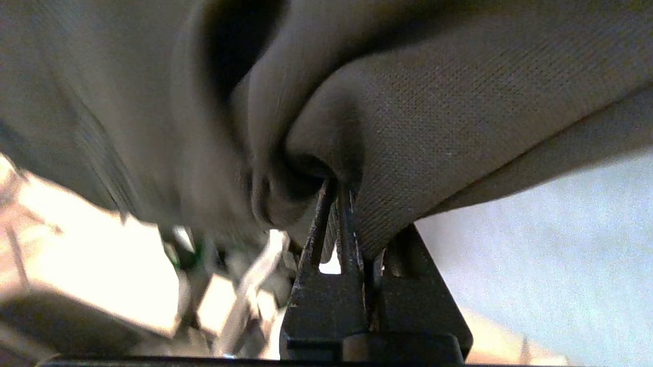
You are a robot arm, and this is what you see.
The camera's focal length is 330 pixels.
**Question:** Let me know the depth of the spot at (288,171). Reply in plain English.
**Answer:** I'd estimate 13.3 cm.

